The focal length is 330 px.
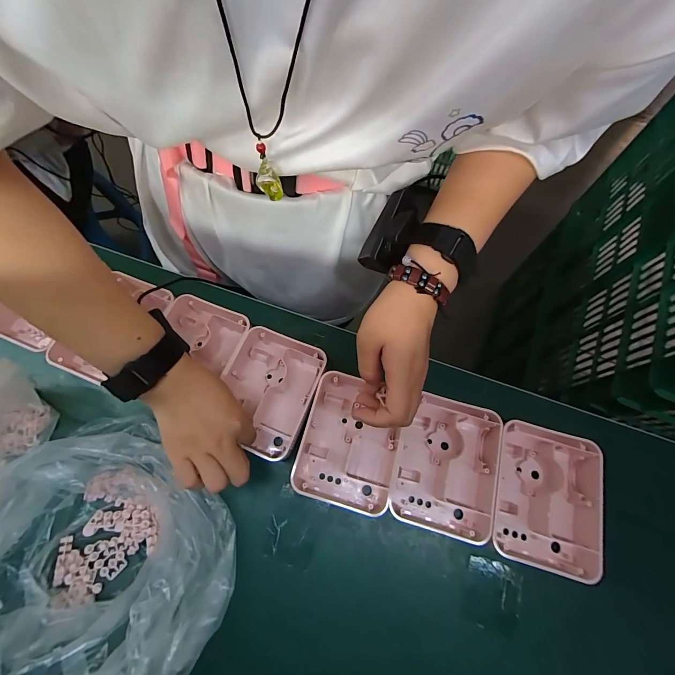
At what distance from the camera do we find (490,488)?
34.3cm

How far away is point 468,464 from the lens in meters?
0.366

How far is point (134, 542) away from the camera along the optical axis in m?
0.328

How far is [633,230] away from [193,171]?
71.7 centimetres

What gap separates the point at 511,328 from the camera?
102.5 centimetres

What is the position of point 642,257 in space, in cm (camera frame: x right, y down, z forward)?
(49.3, -13.0, 53.7)

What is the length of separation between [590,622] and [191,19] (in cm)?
55.1

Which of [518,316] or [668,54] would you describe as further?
[518,316]

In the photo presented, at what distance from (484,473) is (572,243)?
73.7 centimetres

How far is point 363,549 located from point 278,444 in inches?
5.49

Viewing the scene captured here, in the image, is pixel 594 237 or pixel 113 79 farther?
pixel 594 237

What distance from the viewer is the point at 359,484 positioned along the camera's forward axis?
13.96 inches

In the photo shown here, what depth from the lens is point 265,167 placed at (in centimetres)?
21.9

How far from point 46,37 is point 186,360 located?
0.212 metres

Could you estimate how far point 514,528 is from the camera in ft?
1.123

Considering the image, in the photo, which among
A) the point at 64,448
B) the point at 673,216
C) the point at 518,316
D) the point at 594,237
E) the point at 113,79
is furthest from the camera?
the point at 518,316

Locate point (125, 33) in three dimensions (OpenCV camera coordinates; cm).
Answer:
(-9.6, -13.8, 15.0)

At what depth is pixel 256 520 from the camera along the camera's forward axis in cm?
34.4

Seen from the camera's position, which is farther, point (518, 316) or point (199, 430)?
point (518, 316)

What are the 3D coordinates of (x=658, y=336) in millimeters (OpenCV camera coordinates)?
(424, -2, 438)

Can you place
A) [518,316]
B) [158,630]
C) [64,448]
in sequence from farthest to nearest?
[518,316]
[64,448]
[158,630]

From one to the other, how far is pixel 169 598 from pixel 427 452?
26.4 centimetres

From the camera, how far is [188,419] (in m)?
0.286
